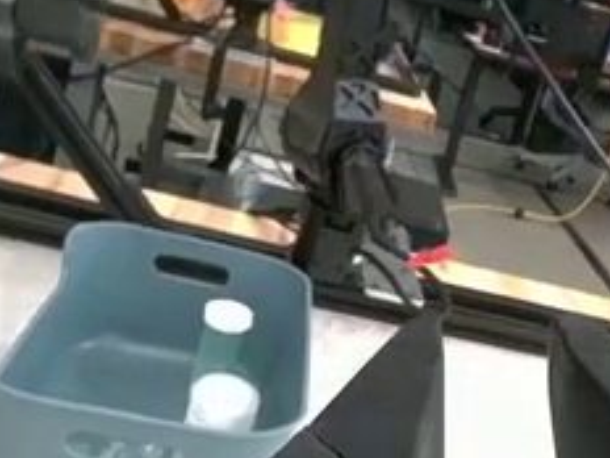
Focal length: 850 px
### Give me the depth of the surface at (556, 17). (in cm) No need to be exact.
409 cm

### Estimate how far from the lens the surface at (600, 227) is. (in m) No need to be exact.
4.53 m

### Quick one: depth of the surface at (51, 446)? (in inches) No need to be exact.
14 in

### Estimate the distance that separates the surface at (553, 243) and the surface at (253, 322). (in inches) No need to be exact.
144 in

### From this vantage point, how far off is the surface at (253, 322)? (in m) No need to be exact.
0.54 m

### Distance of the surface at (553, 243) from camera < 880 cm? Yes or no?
Yes

